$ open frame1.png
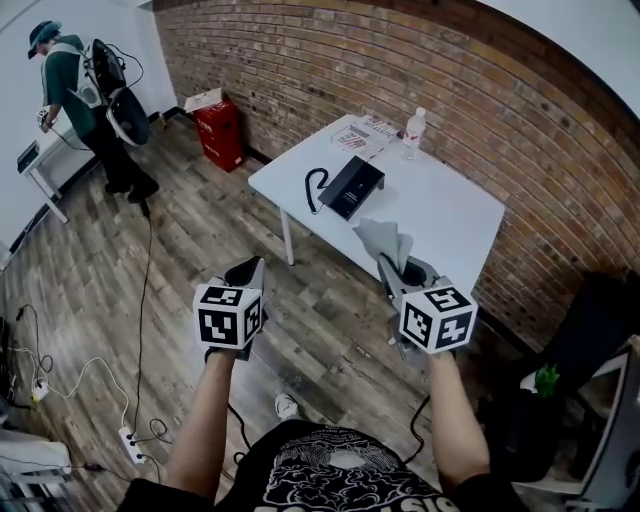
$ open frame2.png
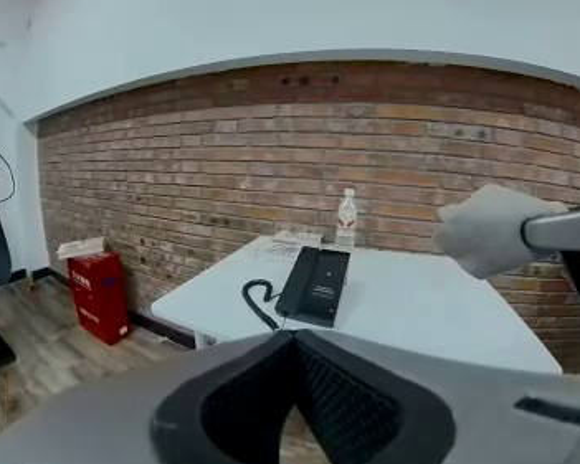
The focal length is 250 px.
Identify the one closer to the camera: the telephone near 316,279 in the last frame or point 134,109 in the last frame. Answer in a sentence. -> The telephone near 316,279 in the last frame is closest.
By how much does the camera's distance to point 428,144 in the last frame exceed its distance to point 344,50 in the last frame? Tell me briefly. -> Approximately 0.11 m.
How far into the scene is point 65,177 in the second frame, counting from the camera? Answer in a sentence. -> It's about 1.47 m away.
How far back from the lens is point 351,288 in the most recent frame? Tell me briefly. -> Estimated at 0.63 m.
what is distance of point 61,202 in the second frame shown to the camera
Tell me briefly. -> Around 1.55 m.
